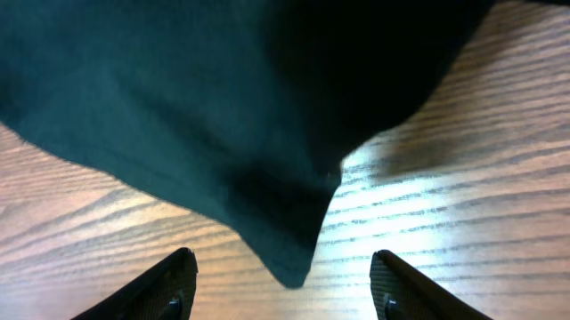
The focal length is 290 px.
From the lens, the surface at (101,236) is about 18.5 centimetres away.
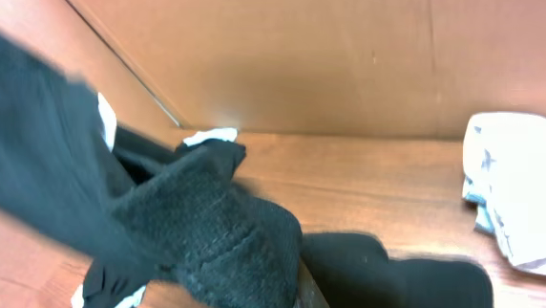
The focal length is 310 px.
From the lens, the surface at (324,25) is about 55.2 centimetres away.
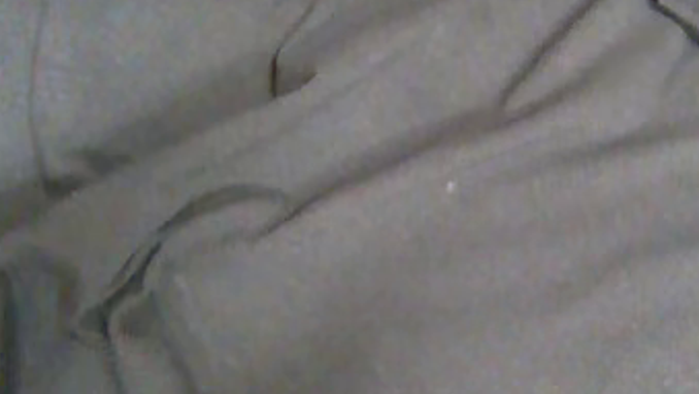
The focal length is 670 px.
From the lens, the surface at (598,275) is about 27.7 centimetres away.
